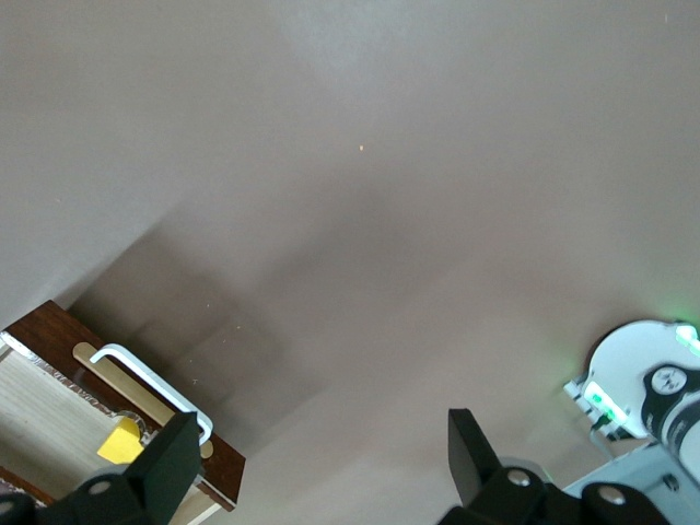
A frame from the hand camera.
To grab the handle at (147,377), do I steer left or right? Left
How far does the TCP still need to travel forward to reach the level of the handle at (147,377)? 31.0 cm
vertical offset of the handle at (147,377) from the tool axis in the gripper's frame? 10.7 cm down
